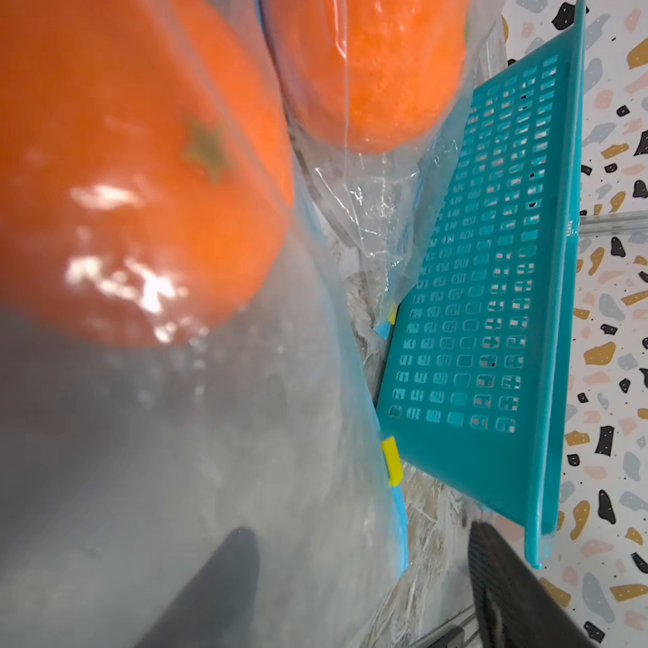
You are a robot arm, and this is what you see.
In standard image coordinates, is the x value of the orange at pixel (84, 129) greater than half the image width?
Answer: No.
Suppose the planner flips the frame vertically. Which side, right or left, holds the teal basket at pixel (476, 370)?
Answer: Right.
